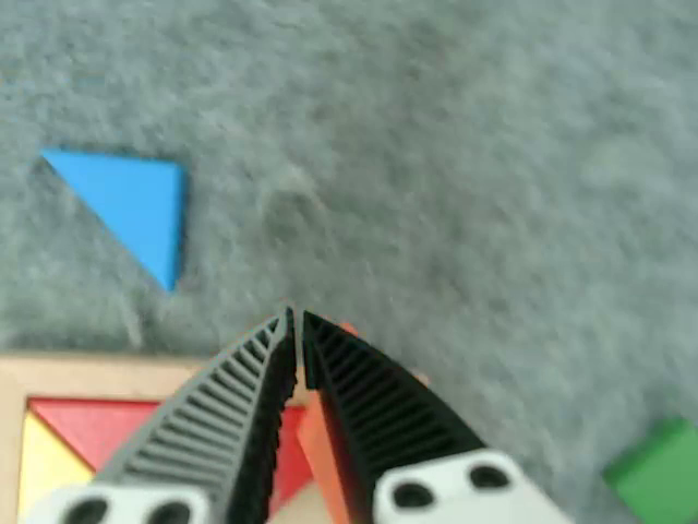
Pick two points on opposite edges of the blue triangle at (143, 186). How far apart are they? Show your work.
Physical size ~ 2.4 cm
Edges: (105, 222), (172, 161)
Size in the image = sqrt((172 - 105)**2 + (222 - 161)**2) = 91 px
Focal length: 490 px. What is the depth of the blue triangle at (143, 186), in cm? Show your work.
Depth = focal length * physical size / size in the image = 490 * 2.4 / 91 = 12.9 cm
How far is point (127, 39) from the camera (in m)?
0.137
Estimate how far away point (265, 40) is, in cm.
14.6
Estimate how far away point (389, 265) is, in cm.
15.8
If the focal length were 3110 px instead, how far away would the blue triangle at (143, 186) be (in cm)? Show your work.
Depth = focal length * physical size / size in the image = 3110 * 2.4 / 91 = 82.0 cm
